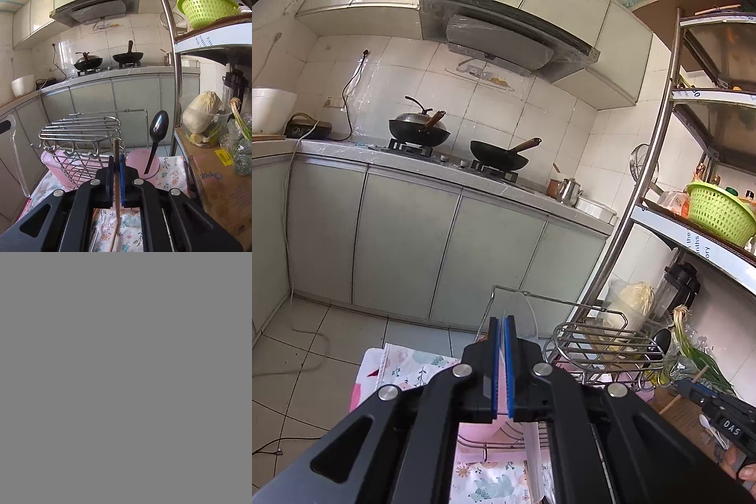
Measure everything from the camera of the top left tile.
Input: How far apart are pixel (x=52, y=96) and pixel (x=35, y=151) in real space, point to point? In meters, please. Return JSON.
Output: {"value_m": 0.566}
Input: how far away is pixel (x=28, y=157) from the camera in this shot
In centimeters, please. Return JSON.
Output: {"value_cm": 78.1}
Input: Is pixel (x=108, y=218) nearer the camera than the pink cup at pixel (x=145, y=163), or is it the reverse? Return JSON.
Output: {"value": "pink cup at pixel (x=145, y=163)"}
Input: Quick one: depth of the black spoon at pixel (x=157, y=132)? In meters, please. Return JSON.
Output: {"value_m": 0.190}
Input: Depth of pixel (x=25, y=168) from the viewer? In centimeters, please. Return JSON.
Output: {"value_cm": 71.7}
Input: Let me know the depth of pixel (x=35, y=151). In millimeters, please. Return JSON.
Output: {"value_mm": 891}
